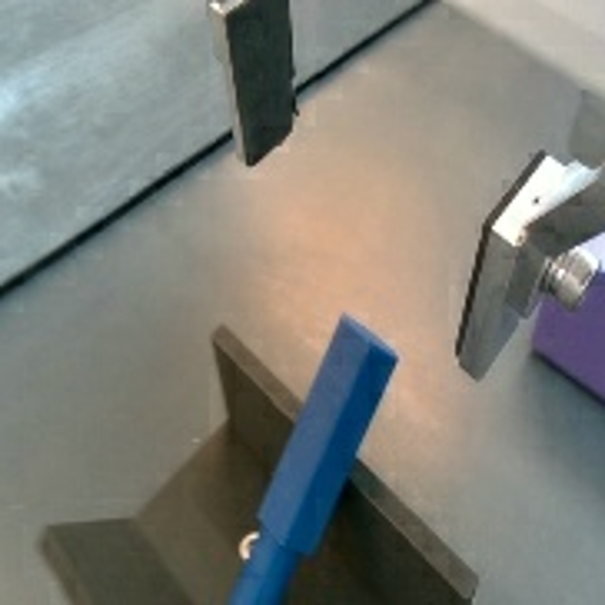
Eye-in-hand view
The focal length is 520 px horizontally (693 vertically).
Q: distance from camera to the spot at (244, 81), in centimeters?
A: 15.7 centimeters
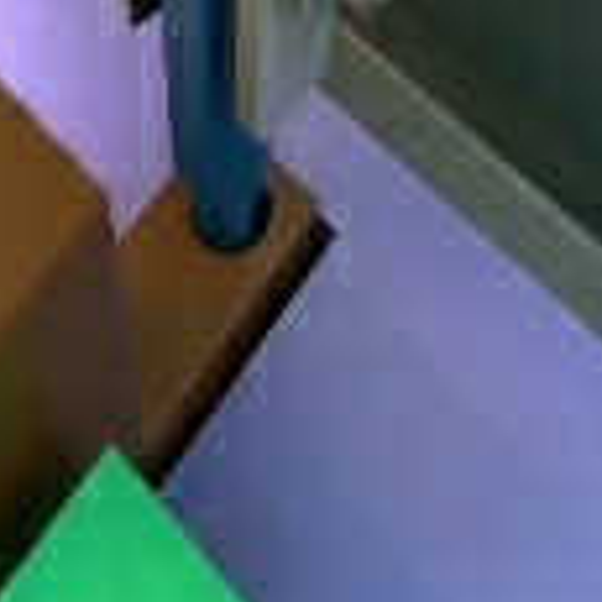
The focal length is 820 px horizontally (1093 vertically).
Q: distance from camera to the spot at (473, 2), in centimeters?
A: 26.3 centimeters
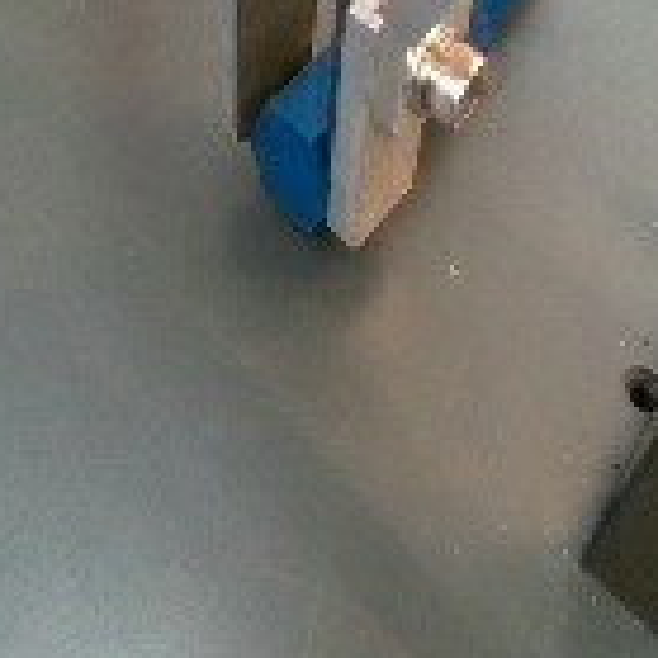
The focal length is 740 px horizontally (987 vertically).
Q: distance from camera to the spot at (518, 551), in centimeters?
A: 13.0 centimeters
